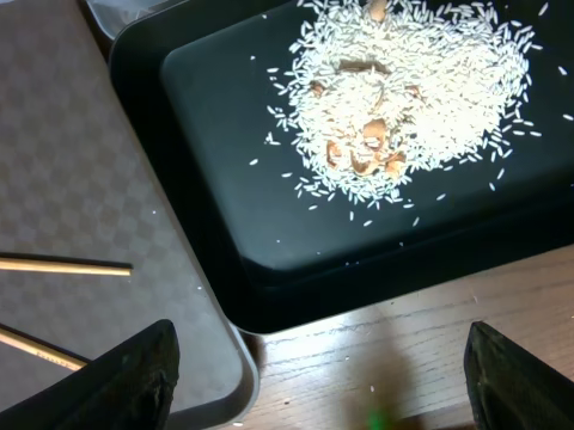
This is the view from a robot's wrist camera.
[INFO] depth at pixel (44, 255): 28.7cm
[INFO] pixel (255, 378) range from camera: 29.2cm
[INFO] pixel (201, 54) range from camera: 23.4cm
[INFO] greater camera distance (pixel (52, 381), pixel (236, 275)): pixel (52, 381)
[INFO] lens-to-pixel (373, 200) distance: 25.0cm
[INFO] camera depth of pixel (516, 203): 24.1cm
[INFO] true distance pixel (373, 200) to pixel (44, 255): 23.4cm
